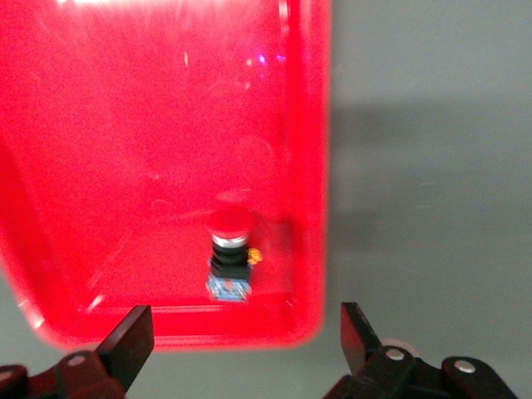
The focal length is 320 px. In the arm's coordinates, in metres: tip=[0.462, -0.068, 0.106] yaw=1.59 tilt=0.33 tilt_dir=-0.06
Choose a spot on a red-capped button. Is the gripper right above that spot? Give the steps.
Red-capped button: pixel (229, 224)
Going straight down, the gripper lands at: (259, 222)
Error right in the image ≈ -0.024 m
Error up in the image ≈ 0.000 m
Image right, in the arm's axes = (cos(yaw), sin(yaw)) = (cos(1.59), sin(1.59)) = (-0.019, 1.000)
Image up, in the arm's axes = (-sin(yaw), cos(yaw)) = (-1.000, -0.019)
Move = error right × image right + error up × image up = -0.024 × (-0.019, 1.000) + 0.000 × (-1.000, -0.019) = (0.000, -0.024) m
Target = tip + move = (0.462, -0.068) + (0.000, -0.024) = (0.462, -0.092) m
Length of the move = √(0.000² + (-0.024)²) = 0.024 m
Lined up (within 0.02 m)? 0.024 ≥ 0.02, so no
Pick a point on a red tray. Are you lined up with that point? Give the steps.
Red tray: pixel (152, 114)
Going straight down, the gripper lands at: (259, 222)
Error right in the image ≈ -0.075 m
Error up in the image ≈ 0.089 m
Image right, in the arm's axes = (cos(yaw), sin(yaw)) = (cos(1.59), sin(1.59)) = (-0.019, 1.000)
Image up, in the arm's axes = (-sin(yaw), cos(yaw)) = (-1.000, -0.019)
Move = error right × image right + error up × image up = -0.075 × (-0.019, 1.000) + 0.089 × (-1.000, -0.019) = (-0.088, -0.077) m
Target = tip + move = (0.462, -0.068) + (-0.088, -0.077) = (0.374, -0.145) m
Length of the move = √((-0.088)² + (-0.077)²) = 0.117 m
Lined up (within 0.02 m)? 0.117 ≥ 0.02, so no
